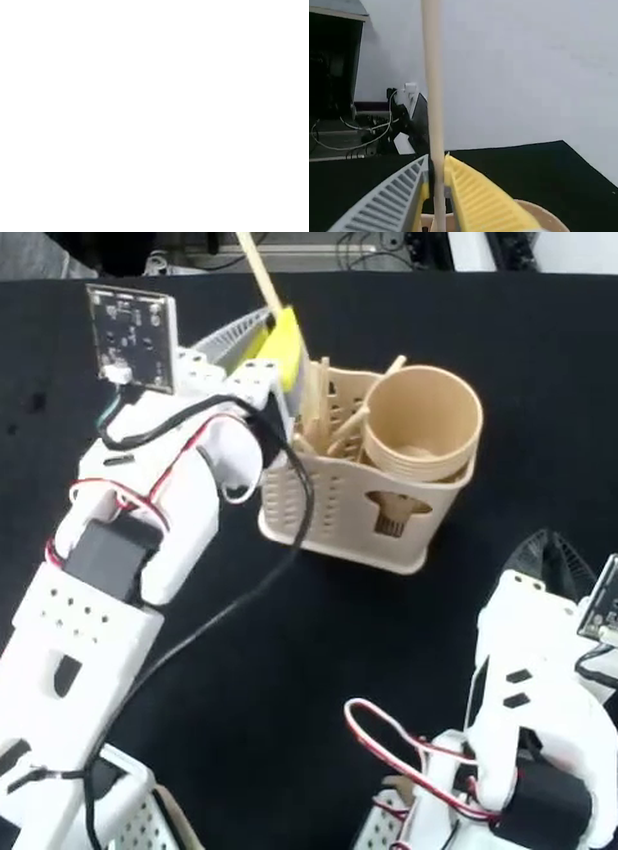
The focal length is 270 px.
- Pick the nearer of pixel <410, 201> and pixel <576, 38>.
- pixel <410, 201>
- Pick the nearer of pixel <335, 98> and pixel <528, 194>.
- pixel <528, 194>
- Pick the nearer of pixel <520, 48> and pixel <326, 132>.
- pixel <520, 48>
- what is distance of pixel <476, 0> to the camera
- 102.1 centimetres
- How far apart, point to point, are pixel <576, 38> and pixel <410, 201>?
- 75.7 centimetres
